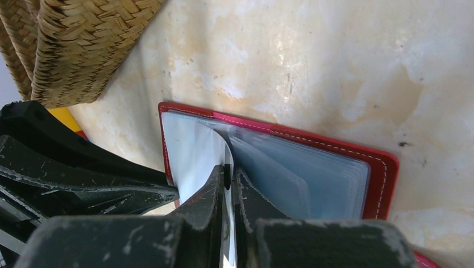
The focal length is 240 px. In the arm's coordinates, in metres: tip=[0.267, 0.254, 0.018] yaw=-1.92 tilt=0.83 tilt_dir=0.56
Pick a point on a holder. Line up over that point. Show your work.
Holder: pixel (335, 153)
Where the gripper would land: (239, 163)
Offset right in the image ≈ 0.057 m
Offset up in the image ≈ 0.026 m
Image right, in the arm's axes = (cos(yaw), sin(yaw)) = (cos(-1.92), sin(-1.92)) = (-0.342, -0.940)
Image up, in the arm's axes = (-sin(yaw), cos(yaw)) = (0.940, -0.342)
Move = offset right · image right + offset up · image up = 0.057 · (-0.342, -0.940) + 0.026 · (0.940, -0.342) = (0.005, -0.062) m
Goal = tip + move = (0.267, 0.254) + (0.005, -0.062) = (0.272, 0.192) m
Length of the move = √(0.005² + (-0.062)²) = 0.062 m
Lined up before the move (within 0.02 m)? 0.062 ≥ 0.02, so no
